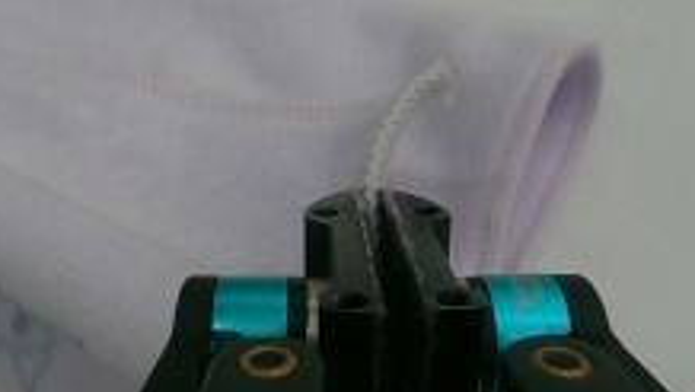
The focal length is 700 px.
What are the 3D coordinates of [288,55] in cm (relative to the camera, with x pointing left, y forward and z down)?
(1.6, 19.0, -3.8)

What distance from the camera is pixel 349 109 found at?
6.84 inches

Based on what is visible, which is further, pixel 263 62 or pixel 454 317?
pixel 263 62

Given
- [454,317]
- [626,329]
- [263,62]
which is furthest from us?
[263,62]

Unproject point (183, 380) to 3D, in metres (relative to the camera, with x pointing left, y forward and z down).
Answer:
(0.018, 0.073, 0.020)

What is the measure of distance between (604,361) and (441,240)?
3.3 centimetres

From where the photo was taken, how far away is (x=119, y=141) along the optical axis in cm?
18.2

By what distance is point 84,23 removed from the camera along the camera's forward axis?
0.711 ft

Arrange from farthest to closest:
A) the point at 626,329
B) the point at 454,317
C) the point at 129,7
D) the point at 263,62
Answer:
the point at 129,7
the point at 263,62
the point at 626,329
the point at 454,317

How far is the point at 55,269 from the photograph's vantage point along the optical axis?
14.2 cm

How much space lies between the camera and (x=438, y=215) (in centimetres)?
10.1

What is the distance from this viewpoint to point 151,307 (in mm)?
130

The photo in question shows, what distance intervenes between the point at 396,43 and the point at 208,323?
11.7 cm

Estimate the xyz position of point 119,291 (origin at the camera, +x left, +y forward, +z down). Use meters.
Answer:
(0.045, 0.134, 0.019)

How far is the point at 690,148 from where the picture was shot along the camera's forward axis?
172 millimetres

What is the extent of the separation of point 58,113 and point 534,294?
151 mm

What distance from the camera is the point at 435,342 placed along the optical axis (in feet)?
0.26

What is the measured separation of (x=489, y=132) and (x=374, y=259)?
66 millimetres

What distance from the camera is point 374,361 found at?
0.259 ft

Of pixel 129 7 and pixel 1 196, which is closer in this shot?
pixel 1 196

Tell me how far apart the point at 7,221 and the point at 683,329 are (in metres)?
0.15

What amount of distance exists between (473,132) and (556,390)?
0.10m

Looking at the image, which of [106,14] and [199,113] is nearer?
[199,113]
